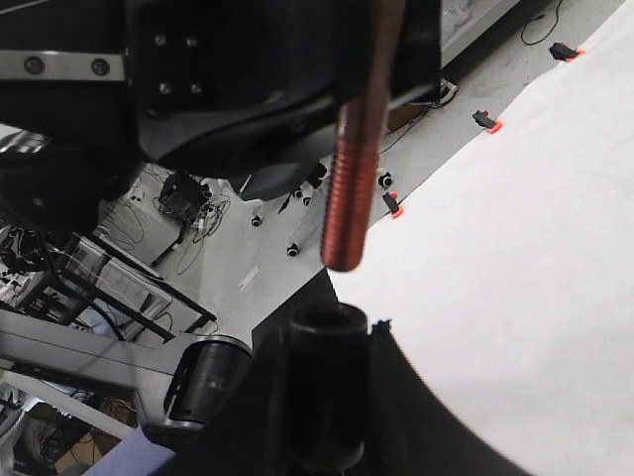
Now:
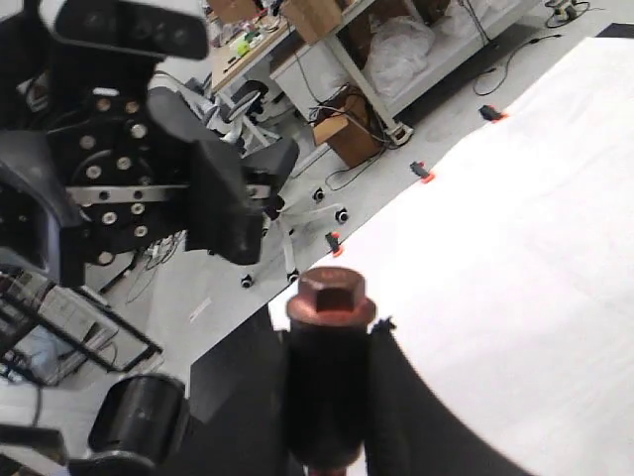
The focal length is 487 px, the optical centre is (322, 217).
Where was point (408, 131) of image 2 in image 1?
[452, 88]
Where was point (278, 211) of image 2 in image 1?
[321, 179]
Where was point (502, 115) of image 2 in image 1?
[578, 52]
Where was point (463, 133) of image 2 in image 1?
[513, 85]
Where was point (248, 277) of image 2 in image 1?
[293, 245]
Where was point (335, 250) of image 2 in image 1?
[394, 210]
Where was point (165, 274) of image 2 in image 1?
[212, 246]
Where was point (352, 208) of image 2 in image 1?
[397, 172]
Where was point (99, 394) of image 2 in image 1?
[169, 362]
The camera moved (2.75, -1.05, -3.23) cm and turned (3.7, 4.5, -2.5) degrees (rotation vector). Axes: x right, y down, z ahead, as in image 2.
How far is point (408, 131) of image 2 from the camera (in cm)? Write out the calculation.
In image 1: (452, 88)
Lens distortion: small
Corrected for the turn = (452, 88) rotated by (-3.7, -4.5, 2.5) degrees = (415, 128)
Parallax in x = 415 − 408 = 7 px, too small to triangulate
Depth ≈ 255.9 cm
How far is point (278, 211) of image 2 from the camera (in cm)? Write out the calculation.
In image 1: (321, 179)
Lens distortion: small
Corrected for the turn = (321, 179) rotated by (-3.7, -4.5, 2.5) degrees = (284, 210)
Parallax in x = 284 − 278 = 6 px, too small to triangulate
Depth ≈ 266.1 cm
